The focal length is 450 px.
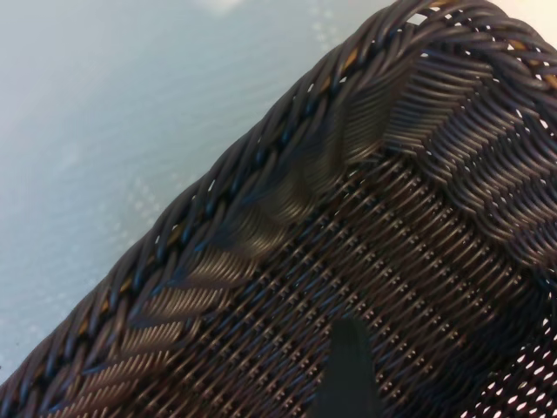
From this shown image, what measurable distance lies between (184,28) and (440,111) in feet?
0.48

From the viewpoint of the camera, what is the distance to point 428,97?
0.23 metres

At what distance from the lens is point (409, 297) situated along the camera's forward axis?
0.27m

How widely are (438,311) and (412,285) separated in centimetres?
2.3

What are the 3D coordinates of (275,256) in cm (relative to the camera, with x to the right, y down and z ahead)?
(-0.5, 3.4, 26.0)

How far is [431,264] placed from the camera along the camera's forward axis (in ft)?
0.88

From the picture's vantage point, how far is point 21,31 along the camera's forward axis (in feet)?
0.81

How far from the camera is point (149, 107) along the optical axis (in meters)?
0.25

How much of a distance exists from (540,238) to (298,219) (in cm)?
13.9

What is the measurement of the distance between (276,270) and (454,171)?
117 mm

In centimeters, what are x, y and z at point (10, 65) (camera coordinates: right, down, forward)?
(-14.9, -7.2, 24.8)

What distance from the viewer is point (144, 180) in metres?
0.26

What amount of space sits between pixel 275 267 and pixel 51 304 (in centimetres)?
13.0

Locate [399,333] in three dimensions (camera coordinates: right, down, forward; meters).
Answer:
(0.069, 0.081, 0.271)

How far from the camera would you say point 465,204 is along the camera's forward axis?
263 mm

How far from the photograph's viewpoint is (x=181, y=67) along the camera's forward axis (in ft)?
0.83

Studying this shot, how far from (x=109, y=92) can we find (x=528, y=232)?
0.25 meters

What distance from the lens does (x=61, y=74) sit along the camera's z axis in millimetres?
249
